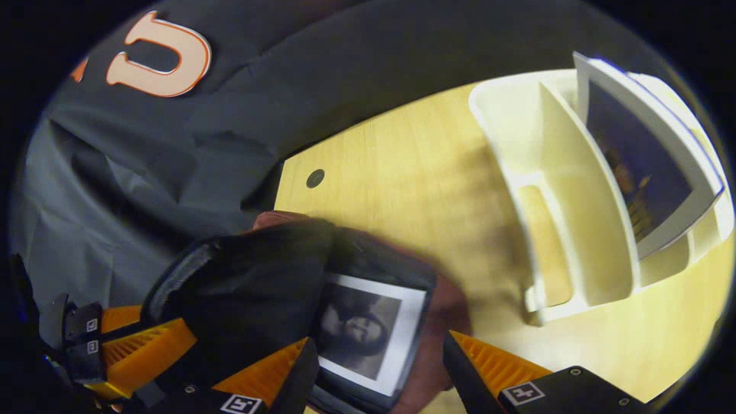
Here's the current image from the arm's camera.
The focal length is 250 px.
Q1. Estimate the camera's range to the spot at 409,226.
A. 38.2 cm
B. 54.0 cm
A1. A

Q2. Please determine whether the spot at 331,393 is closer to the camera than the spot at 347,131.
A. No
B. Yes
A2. B

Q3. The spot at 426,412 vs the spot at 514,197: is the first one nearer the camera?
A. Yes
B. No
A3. B

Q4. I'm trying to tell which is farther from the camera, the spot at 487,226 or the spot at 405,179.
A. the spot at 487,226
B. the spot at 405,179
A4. B

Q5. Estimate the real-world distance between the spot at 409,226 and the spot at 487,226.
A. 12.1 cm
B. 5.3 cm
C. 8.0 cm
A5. A

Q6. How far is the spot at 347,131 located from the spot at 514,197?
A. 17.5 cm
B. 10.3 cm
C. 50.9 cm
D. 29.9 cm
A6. C

